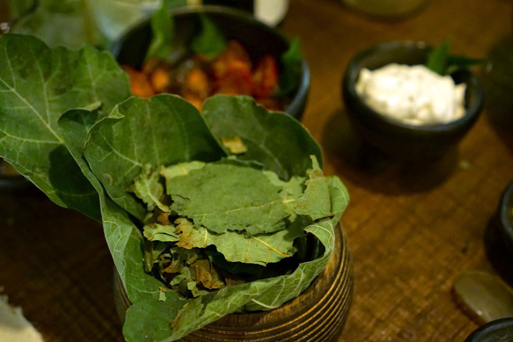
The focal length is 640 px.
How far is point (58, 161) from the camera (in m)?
0.315
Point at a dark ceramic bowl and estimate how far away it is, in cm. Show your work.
Location: (231, 30)
Edges: (131, 28), (305, 61)
Apparent size = √((305 - 131)² + (61 - 28)²) = 177 px
Physical size ≈ 12.5 cm
Distance from the camera = focal length · physical size / apparent size = 640 · 12.5 / 177 = 45.2 cm
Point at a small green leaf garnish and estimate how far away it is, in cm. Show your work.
Location: (449, 60)
Edges: (427, 58), (485, 62)
Apparent size = √((485 - 427)² + (62 - 58)²) = 58 px
Physical size ≈ 3.9 cm
Distance from the camera = focal length · physical size / apparent size = 640 · 3.9 / 58 = 43.0 cm
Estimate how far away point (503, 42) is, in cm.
52.8
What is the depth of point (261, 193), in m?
0.316
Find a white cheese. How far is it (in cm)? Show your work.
Location: (411, 94)
Edges: (357, 82), (463, 104)
Apparent size = √((463 - 357)² + (104 - 82)²) = 108 px
Physical size ≈ 6.9 cm
Distance from the camera = focal length · physical size / apparent size = 640 · 6.9 / 108 = 40.9 cm
